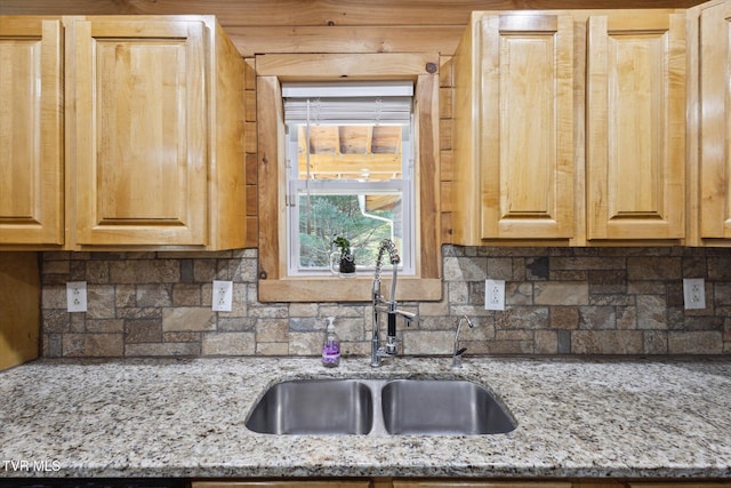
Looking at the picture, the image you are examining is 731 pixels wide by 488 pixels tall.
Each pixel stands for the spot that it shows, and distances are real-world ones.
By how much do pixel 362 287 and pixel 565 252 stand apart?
907mm

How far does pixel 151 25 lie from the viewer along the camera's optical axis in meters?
1.31

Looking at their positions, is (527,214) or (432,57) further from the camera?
(432,57)

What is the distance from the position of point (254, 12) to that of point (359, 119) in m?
0.65

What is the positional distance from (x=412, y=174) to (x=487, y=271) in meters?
0.57

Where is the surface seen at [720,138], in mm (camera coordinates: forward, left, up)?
(1304, -1214, 360)

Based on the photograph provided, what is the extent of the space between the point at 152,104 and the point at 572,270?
70.5 inches

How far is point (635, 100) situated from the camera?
1.33m

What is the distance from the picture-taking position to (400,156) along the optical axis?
186cm

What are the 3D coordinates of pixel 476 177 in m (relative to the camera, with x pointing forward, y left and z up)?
(1.36, -0.40, 0.24)

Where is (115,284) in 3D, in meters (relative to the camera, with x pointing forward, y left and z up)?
(1.67, 1.09, -0.17)

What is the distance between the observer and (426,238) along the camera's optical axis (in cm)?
169

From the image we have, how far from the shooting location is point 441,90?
5.52 ft

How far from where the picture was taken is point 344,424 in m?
1.49

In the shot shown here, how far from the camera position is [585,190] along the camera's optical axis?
1348mm

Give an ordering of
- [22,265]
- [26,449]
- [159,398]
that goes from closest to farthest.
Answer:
[26,449] < [159,398] < [22,265]

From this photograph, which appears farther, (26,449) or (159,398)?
(159,398)

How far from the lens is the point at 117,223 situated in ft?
4.36

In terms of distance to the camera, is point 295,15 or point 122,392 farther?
point 295,15

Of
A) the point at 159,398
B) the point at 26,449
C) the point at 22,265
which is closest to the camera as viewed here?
the point at 26,449

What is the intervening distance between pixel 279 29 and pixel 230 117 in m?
0.51

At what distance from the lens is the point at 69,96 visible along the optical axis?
1.33m

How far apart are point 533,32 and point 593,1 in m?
0.65
